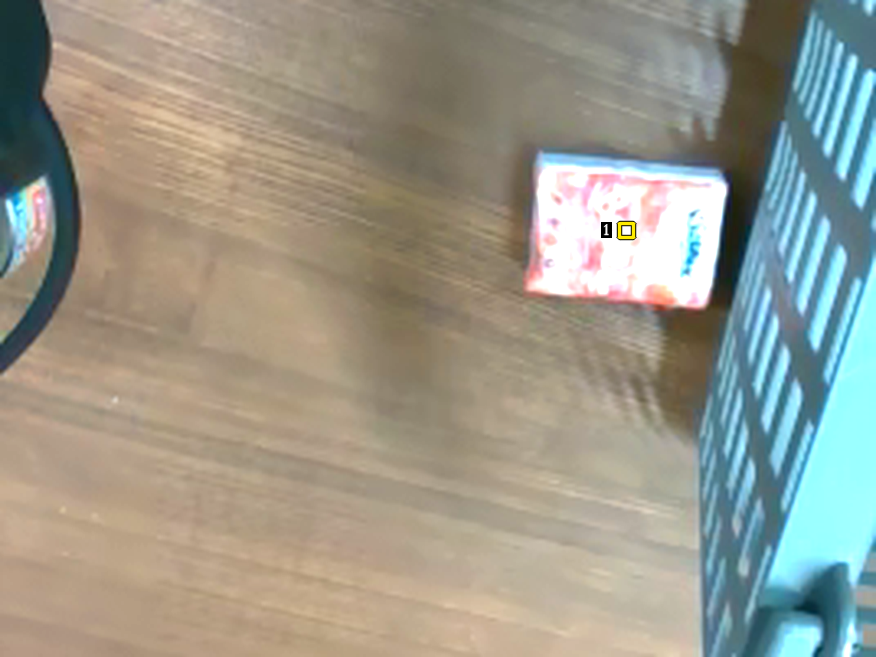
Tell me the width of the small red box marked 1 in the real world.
7 centimeters.
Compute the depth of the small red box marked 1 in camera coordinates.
41 centimeters.
